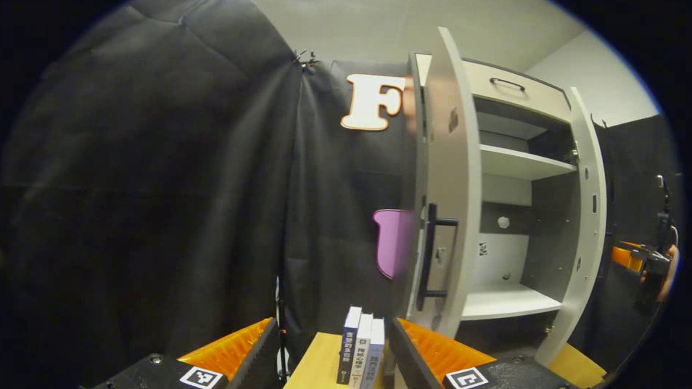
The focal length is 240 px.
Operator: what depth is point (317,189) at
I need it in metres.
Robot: It's about 0.850 m away.
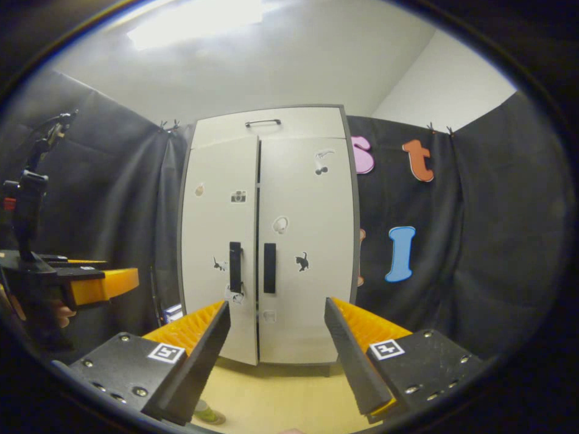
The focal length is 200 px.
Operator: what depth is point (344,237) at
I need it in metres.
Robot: It's about 0.511 m away.
